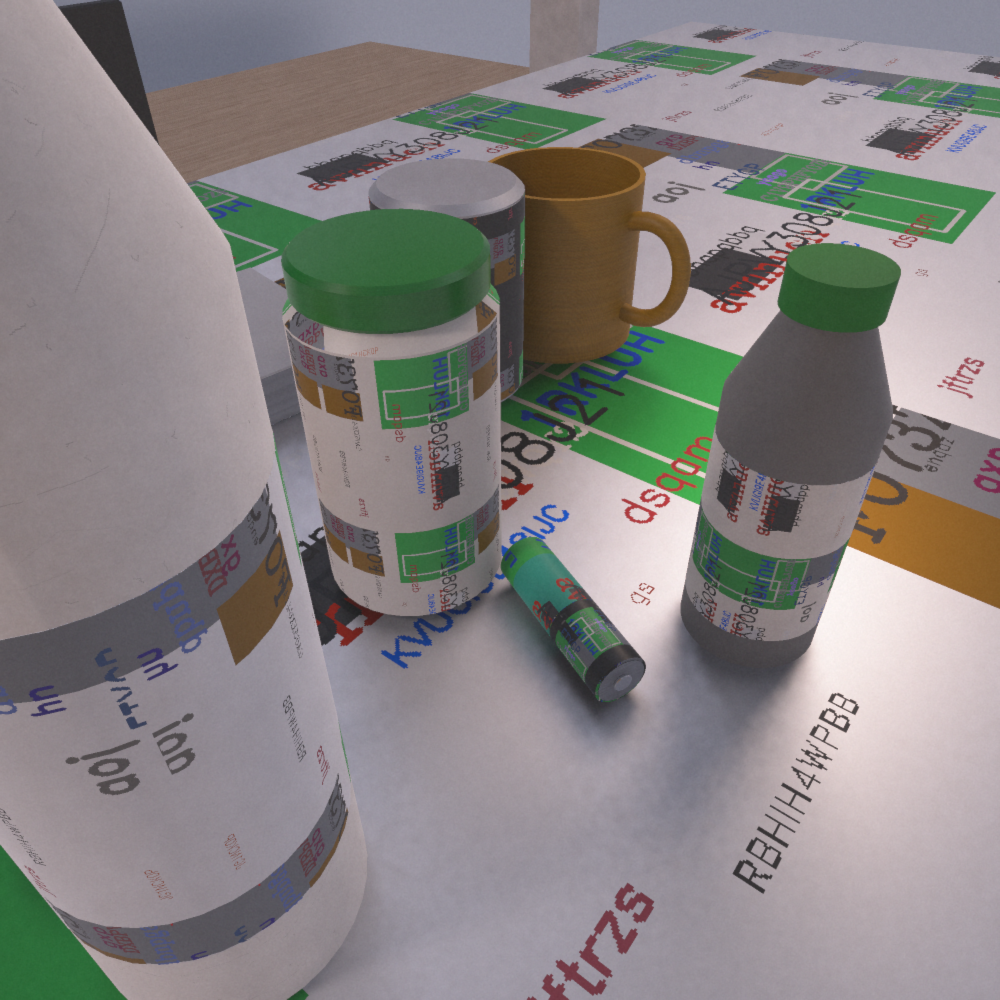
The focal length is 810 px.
**Looking at this photo, is the mug or the battery farther from where the picture was taken?
(A) the battery
(B) the mug**
(B)

**Check whether the width of the jar is under 5 cm.
(A) Yes
(B) No**
(B)

**Determine whether the jar or the battery is larger by longest dimension.
(A) the battery
(B) the jar**
(B)

**Give me the width of the battery, please.
(A) 8.0 cm
(B) 2.0 cm
(C) 15.9 cm
(D) 4.0 cm**
(B)

**Planning a pinch grasp: is the bottle @ <792, 459> narrower than the 3.4 cm finger gap?
(A) Yes
(B) No**
(B)

**How distant is the jar @ <400, 402> from the mug @ <587, 252>?
(A) 186.8 cm
(B) 44.5 cm
(C) 91.2 cm
(D) 21.7 cm**
(D)

